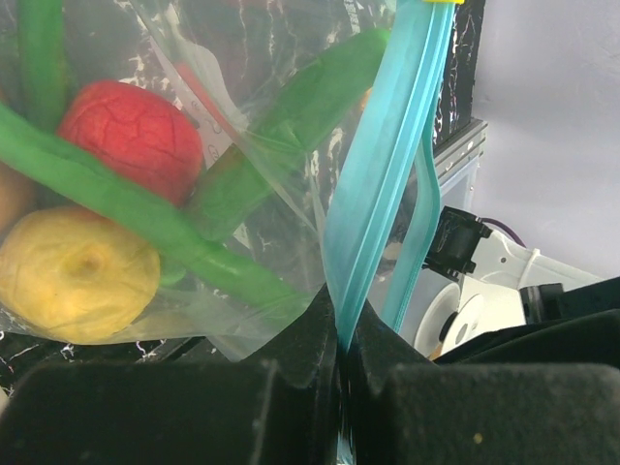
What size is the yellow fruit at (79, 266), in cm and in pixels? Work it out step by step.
Actual span ≈ 5.7 cm
Endpoints: (38, 326), (112, 221)
Apparent span = √((112 − 38)² + (326 − 221)²) = 128 px
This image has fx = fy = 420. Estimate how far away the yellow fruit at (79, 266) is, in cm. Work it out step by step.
Distance from the camera = focal length × actual span / apparent span = 420 × 5.7 / 128 = 18.7 cm
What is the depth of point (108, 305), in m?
0.201
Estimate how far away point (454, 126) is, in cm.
68.3
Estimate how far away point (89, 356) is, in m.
0.314
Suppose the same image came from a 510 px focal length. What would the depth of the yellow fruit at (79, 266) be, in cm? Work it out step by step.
Distance from the camera = focal length × actual span / apparent span = 510 × 5.7 / 128 = 22.7 cm
